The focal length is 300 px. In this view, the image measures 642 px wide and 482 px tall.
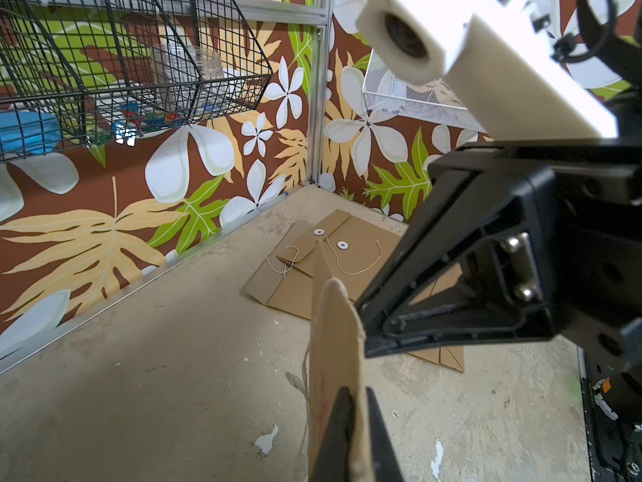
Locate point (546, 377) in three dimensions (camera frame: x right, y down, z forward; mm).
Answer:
(371, 211, 443)

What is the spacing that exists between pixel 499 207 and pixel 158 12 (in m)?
0.515

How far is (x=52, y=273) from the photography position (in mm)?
474

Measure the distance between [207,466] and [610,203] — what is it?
1.390 feet

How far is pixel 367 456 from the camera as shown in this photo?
6.7 cm

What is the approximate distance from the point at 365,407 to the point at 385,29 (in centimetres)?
10.9

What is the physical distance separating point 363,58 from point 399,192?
12.75 inches

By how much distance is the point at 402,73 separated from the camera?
0.104m

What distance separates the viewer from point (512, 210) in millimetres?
91

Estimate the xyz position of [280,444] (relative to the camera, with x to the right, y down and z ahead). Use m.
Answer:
(-0.046, 0.230, 0.369)

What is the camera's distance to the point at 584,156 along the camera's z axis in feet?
0.280

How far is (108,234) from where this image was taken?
51.6 cm

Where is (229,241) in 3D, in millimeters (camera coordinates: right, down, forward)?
(-186, -1, 653)

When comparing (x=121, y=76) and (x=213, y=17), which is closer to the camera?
(x=121, y=76)

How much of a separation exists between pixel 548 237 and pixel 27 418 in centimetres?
53.9

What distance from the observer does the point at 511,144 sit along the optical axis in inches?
4.32

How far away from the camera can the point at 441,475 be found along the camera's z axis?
34.4 cm

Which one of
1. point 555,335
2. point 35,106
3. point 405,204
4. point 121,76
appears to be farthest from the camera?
point 405,204

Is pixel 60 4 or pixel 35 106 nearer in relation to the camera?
pixel 35 106

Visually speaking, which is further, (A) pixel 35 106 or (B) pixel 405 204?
(B) pixel 405 204

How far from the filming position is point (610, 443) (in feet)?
1.196

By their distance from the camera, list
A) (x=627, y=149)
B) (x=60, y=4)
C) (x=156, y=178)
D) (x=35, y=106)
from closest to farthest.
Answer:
1. (x=627, y=149)
2. (x=35, y=106)
3. (x=60, y=4)
4. (x=156, y=178)

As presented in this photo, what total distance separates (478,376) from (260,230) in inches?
19.98
